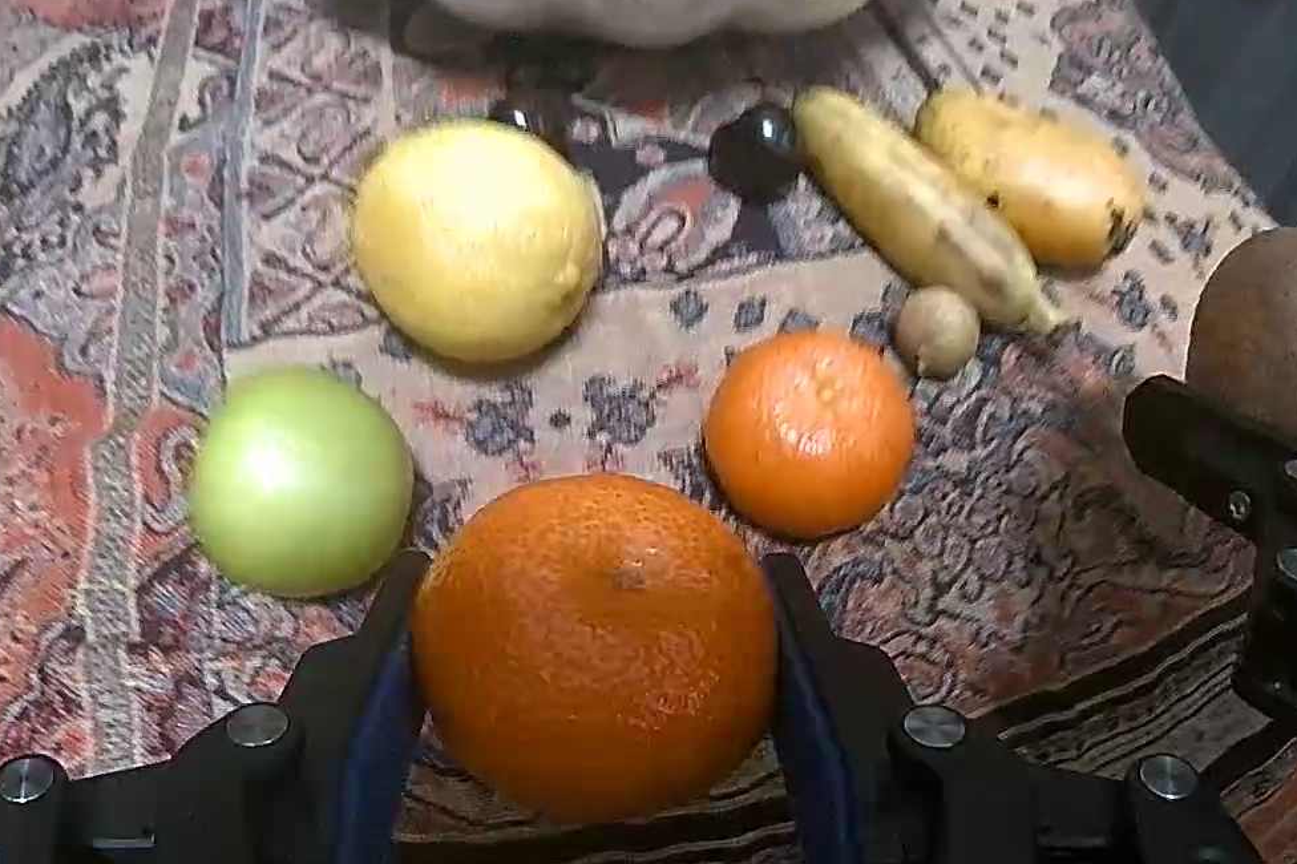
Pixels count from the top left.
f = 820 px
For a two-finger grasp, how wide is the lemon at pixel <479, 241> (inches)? Looks like 2.4 in.
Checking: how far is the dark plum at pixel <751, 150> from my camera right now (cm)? Around 22.5 cm.
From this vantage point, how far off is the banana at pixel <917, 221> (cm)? Approximately 20.9 cm.
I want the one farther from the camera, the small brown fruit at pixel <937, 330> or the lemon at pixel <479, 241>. The small brown fruit, I'd say.
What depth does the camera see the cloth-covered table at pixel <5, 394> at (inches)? 7.7 in from the camera.
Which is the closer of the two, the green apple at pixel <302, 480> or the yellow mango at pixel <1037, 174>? The green apple, I think.
